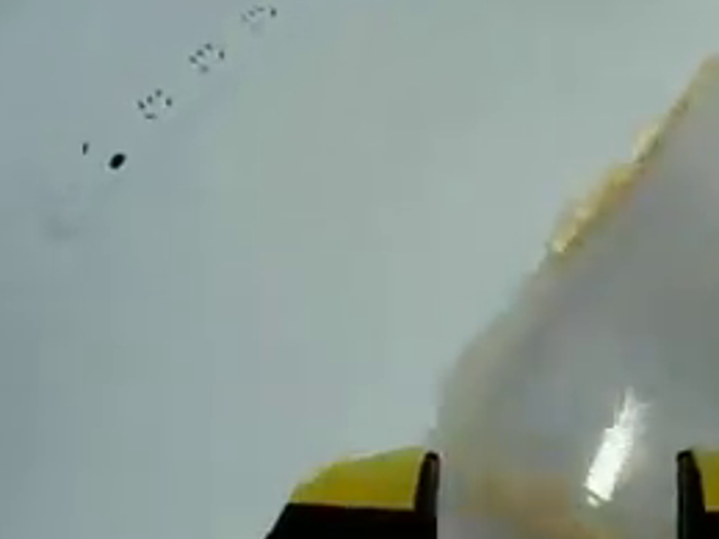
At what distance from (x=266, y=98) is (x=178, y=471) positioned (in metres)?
0.196

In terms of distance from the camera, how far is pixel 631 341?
0.203 m

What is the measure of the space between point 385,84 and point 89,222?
0.604 ft

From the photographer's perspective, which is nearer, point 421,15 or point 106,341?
point 106,341

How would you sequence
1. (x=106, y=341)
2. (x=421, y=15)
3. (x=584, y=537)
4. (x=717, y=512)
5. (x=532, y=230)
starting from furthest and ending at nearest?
(x=421, y=15) > (x=106, y=341) > (x=532, y=230) > (x=584, y=537) > (x=717, y=512)

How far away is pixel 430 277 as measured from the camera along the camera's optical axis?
241 mm

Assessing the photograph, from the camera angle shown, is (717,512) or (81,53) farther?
(81,53)

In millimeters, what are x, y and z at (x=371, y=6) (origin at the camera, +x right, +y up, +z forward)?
(1, 157, 332)

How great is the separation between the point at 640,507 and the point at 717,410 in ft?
0.154

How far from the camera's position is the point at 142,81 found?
353 millimetres

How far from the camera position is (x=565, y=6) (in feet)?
0.973

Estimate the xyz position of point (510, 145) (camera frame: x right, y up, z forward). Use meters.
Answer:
(0.069, 0.058, 0.260)

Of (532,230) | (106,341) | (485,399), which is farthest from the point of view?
(106,341)

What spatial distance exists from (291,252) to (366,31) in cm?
14.4

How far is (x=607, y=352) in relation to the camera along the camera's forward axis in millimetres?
204

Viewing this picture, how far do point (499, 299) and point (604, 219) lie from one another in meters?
0.056

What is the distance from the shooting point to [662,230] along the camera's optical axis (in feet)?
0.715

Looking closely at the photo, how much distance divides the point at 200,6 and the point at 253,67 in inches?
3.76

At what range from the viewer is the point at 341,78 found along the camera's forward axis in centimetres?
30.8

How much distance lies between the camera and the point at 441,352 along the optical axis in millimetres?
225

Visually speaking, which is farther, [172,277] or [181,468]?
[172,277]

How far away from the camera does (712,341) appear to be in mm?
193

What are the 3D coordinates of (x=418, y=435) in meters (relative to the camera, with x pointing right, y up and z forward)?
(0.019, -0.062, 0.213)
